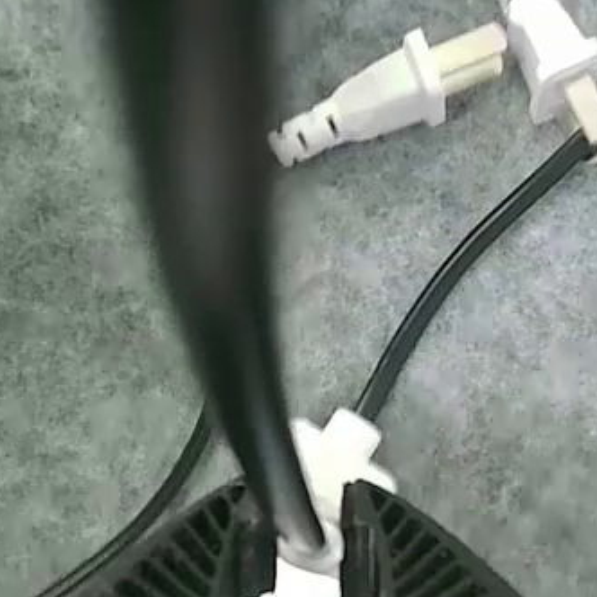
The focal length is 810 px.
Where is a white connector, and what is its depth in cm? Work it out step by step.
Position in the image: (403, 90)
Opposite edges: (325, 150), (497, 25)
Size in pixels = √((497 - 325)² + (150 - 25)²) = 213 px
Real size ≈ 4.3 cm
Distance = focal length · real size / size in pixels = 810 · 4.3 / 213 = 16.4 cm
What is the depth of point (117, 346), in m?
0.18
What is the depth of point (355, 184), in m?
0.18
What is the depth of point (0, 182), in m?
0.18
